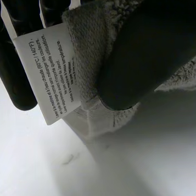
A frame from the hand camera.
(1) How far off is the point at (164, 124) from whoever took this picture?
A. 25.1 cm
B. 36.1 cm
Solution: A.
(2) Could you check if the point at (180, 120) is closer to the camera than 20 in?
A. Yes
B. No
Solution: A.
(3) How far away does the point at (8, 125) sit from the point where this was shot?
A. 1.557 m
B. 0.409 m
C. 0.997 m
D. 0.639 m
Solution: B.
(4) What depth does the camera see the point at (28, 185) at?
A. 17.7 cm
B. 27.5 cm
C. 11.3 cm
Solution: B.
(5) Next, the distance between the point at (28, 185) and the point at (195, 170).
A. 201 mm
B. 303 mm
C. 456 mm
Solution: A.
